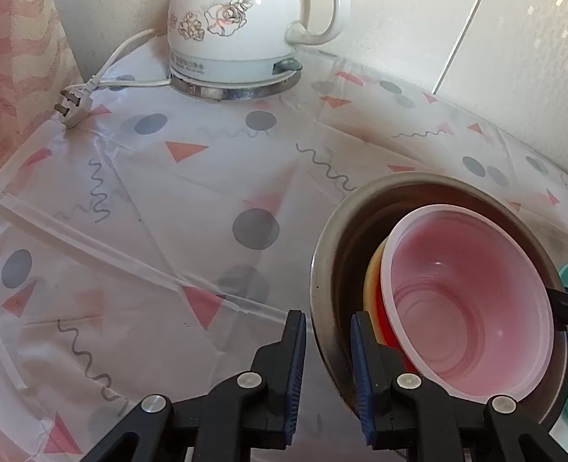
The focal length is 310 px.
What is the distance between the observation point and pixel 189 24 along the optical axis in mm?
230

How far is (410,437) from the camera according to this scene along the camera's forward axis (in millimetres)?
60

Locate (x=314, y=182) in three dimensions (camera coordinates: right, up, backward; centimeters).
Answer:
(2.3, 3.7, -23.7)

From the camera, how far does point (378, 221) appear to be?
16.3 centimetres

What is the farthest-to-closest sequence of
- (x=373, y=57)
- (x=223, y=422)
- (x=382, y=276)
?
(x=373, y=57)
(x=382, y=276)
(x=223, y=422)

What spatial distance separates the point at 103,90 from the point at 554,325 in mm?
453

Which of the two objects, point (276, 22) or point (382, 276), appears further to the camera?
point (276, 22)

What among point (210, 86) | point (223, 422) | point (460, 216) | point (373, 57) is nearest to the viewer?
point (223, 422)

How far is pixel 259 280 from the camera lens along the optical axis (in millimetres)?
185

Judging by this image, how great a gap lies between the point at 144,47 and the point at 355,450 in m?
0.480

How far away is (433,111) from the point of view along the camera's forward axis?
0.343m

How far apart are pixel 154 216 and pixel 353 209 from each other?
13.2cm

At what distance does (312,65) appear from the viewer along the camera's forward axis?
354 millimetres

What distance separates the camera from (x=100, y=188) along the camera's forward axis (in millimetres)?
210

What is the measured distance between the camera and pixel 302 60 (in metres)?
0.360

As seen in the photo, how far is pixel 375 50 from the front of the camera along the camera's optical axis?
0.360m

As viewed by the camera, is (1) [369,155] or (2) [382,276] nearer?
(2) [382,276]

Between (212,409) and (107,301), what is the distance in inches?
5.16

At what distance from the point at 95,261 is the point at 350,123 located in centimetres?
25.1

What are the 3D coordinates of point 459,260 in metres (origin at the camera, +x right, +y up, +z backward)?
(0.107, -0.018, -0.170)

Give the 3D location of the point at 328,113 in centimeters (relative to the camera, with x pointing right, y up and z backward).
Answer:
(4.1, 11.7, -29.3)

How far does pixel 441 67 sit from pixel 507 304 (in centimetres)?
34.2

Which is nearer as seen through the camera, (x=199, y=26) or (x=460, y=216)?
(x=460, y=216)
